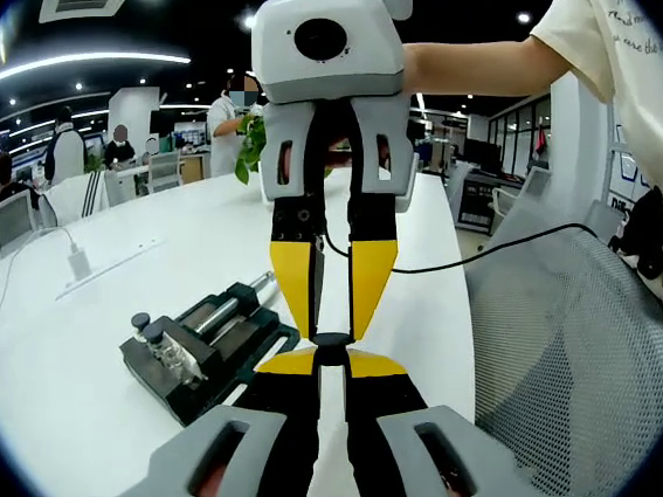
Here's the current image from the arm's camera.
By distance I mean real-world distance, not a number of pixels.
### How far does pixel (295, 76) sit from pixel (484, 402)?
approximately 30.9 centimetres

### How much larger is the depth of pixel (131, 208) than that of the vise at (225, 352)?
approximately 49.9 centimetres

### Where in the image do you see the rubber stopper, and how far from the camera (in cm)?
(330, 342), 11.1 centimetres

